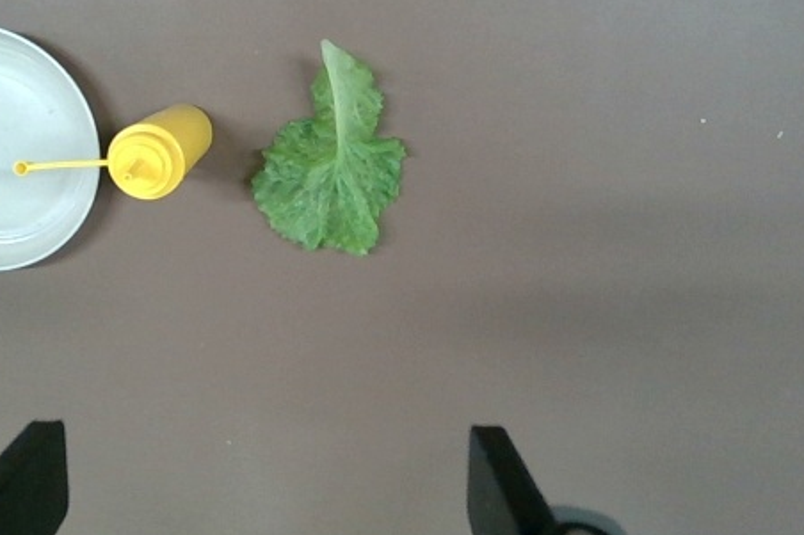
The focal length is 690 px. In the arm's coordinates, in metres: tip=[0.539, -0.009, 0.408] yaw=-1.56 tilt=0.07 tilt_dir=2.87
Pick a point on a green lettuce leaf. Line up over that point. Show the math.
Green lettuce leaf: at (324, 187)
Where the gripper would land: (310, 176)
Error right in the picture ≈ 0.012 m
Error up in the picture ≈ -0.009 m
Picture right, in the arm's axes = (cos(yaw), sin(yaw)) = (cos(-1.56), sin(-1.56)) = (0.011, -1.000)
Picture up, in the arm's axes = (-sin(yaw), cos(yaw)) = (1.000, 0.011)
Move = error right × picture right + error up × picture up = 0.012 × (0.011, -1.000) + (-0.009) × (1.000, 0.011) = (-0.009, -0.012) m
Goal = tip + move = (0.539, -0.009) + (-0.009, -0.012) = (0.530, -0.021) m
Length of the move = √((-0.009)² + (-0.012)²) = 0.015 m
Lined up already (within 0.02 m)? 0.015 < 0.02, so yes
